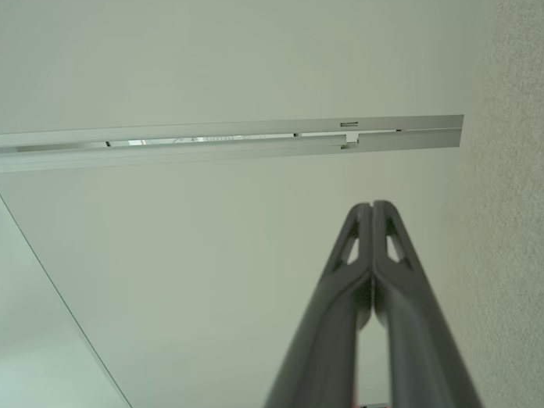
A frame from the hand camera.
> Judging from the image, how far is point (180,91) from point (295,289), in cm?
55.8
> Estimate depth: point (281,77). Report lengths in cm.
72.4
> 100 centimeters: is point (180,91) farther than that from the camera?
nope
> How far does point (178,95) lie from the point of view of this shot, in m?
0.780
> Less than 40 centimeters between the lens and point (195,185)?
nope
